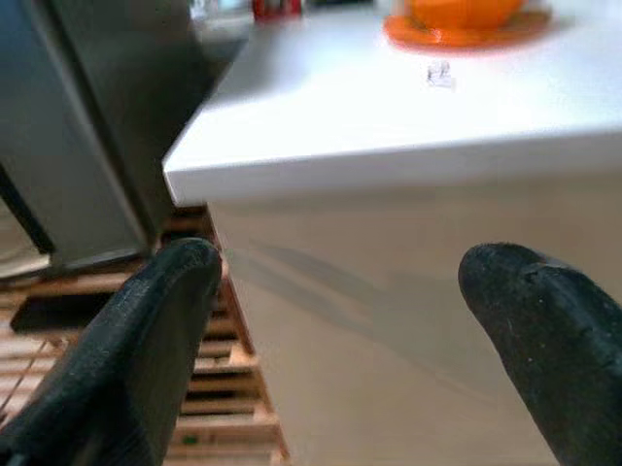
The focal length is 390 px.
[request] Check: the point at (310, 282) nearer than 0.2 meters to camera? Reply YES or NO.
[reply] NO.
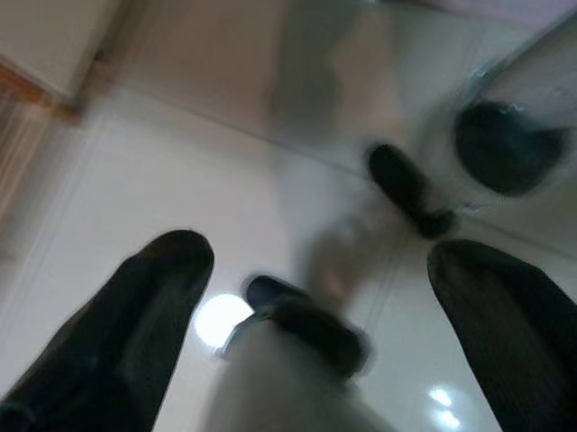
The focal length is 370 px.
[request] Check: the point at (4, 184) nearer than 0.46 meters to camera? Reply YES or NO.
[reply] NO.
